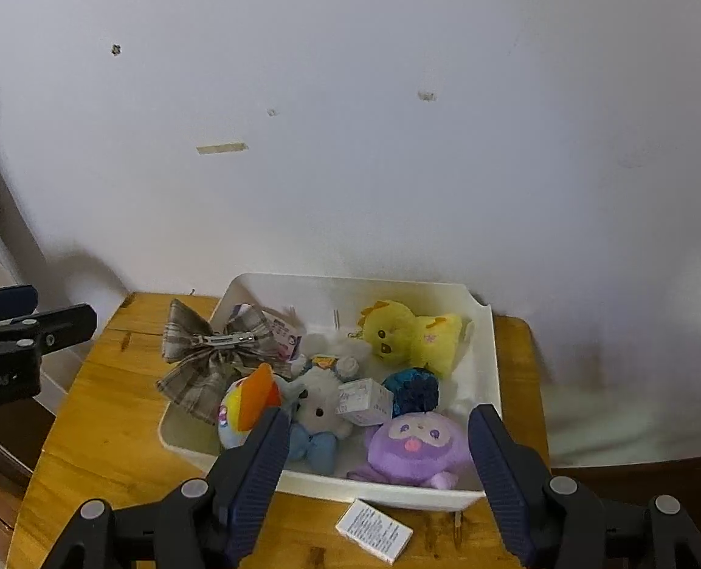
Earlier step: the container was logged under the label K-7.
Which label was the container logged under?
Label K-7

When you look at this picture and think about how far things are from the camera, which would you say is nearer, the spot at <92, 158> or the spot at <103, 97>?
The spot at <103, 97>.

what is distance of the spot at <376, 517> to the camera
27.3 cm.

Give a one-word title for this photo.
Toys

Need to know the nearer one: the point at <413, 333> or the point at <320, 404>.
The point at <320, 404>.

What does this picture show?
A white bin of small plush toys, a plaid bow and a small box sits on a wooden surface against a pale wall, with gripper fingers in the foreground.

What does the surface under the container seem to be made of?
It seems to be made of wood.

